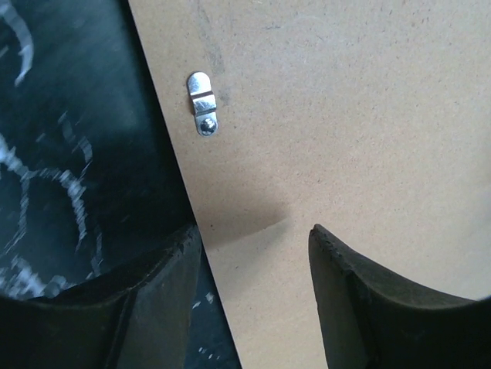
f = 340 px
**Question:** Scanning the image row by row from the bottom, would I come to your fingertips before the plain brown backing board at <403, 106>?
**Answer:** yes

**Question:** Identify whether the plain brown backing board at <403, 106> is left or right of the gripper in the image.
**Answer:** right

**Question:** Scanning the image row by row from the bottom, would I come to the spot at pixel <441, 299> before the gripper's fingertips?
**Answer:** yes

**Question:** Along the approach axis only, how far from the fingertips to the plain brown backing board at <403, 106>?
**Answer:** ~2.2 inches

